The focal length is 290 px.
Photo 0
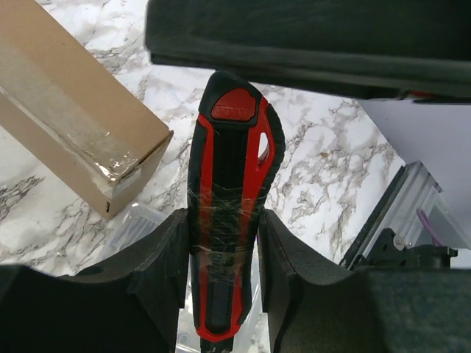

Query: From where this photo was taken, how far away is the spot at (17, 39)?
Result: 0.187 m
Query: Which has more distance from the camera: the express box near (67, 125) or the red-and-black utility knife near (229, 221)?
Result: The express box
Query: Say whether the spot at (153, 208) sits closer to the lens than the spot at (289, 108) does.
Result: Yes
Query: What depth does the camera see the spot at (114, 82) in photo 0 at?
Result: 0.209 m
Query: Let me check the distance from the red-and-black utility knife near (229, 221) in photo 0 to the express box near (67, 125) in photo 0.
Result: 0.132 m
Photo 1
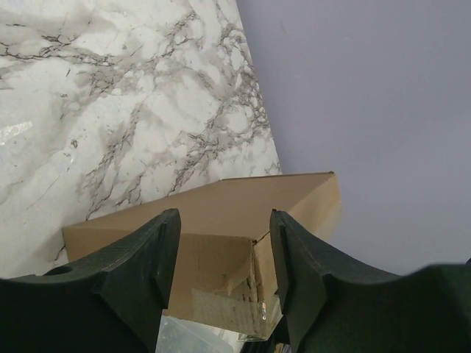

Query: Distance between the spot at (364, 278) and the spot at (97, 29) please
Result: 0.337 m
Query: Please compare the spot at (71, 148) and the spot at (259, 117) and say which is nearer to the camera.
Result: The spot at (71, 148)
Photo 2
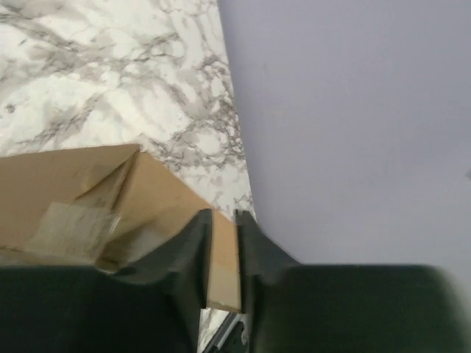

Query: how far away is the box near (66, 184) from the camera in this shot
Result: 0.152 m
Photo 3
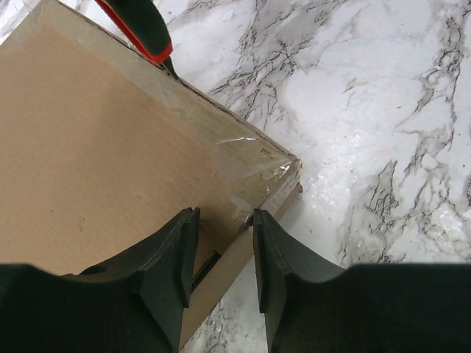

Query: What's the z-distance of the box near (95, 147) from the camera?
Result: 0.182 m
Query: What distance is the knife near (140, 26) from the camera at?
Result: 0.130 m
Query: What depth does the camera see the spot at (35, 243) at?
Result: 0.174 m
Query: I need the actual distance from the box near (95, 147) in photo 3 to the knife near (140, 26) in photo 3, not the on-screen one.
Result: 0.085 m
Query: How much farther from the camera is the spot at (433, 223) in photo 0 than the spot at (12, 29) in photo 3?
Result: 0.277 m
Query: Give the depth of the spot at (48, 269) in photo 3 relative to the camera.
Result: 0.167 m
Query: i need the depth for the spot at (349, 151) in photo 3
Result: 0.206 m
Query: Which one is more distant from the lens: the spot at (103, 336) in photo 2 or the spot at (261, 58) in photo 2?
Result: The spot at (261, 58) in photo 2
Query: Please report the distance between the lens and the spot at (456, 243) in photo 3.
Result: 0.175 m
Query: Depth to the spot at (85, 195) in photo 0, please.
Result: 0.305 m
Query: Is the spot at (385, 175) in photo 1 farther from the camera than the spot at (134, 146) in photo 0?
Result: Yes
